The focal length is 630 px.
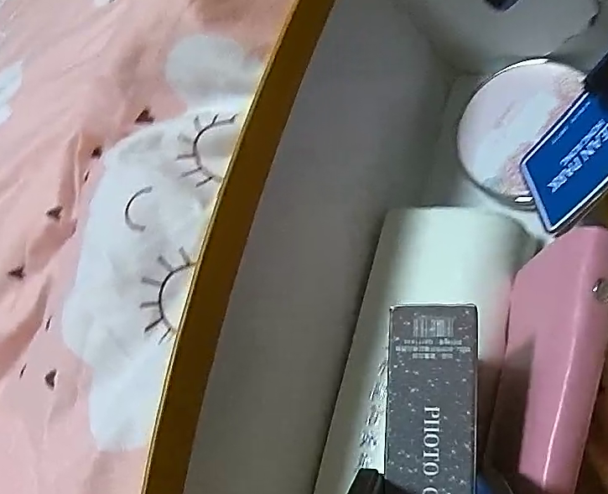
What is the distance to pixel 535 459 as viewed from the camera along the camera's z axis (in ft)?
0.505

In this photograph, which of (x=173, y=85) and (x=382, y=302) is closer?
(x=382, y=302)

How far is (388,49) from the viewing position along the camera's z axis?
0.832 feet

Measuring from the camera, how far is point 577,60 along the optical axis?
0.252 meters

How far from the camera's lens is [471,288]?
226mm

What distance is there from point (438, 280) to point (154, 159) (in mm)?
188

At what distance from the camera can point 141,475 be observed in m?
0.290

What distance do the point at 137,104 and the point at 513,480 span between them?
318 millimetres

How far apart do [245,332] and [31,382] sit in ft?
0.722

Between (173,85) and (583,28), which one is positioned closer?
(583,28)

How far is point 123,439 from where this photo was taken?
29.9cm

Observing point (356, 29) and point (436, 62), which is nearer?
point (356, 29)

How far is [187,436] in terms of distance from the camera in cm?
18.4

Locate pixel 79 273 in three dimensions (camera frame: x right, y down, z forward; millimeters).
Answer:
(-134, 12, 354)

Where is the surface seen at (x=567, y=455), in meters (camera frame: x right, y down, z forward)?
(0.070, 0.056, 0.151)

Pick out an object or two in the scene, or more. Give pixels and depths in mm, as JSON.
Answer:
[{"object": "pink cloud-print bedsheet", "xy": [36, 212], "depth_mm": 466}, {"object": "pink case", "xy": [563, 362], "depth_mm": 160}, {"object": "blue tag", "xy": [597, 164], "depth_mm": 185}, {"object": "orange-rimmed box", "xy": [229, 212], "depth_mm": 196}, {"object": "white tube", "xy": [429, 262], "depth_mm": 240}]

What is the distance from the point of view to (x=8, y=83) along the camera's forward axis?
0.685m

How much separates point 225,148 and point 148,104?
0.257 feet
